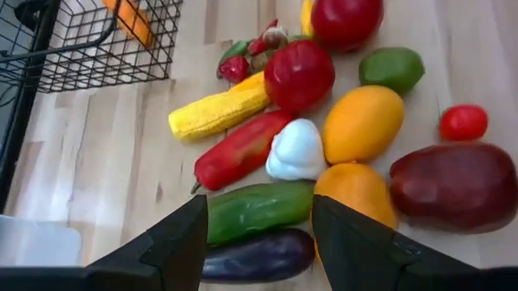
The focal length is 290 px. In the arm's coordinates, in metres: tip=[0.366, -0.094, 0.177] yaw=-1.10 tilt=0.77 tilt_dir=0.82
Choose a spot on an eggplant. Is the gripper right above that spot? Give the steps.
Eggplant: at (259, 254)
Spot straight below the gripper: (304, 240)
Offset right in the picture ≈ -0.039 m
Offset up in the picture ≈ -0.012 m
Picture right, in the arm's axes = (cos(yaw), sin(yaw)) = (cos(-1.10), sin(-1.10)) = (0.454, -0.891)
Picture up, in the arm's axes = (-sin(yaw), cos(yaw)) = (0.891, 0.454)
Move = offset right × picture right + offset up × picture up = -0.039 × (0.454, -0.891) + (-0.012) × (0.891, 0.454) = (-0.028, 0.029) m
New position = tip + move = (0.366, -0.094) + (-0.028, 0.029) = (0.338, -0.065) m
Distance to move = √((-0.028)² + 0.029²) = 0.040 m
Lined up (within 0.02 m)? 0.040 ≥ 0.02, so no
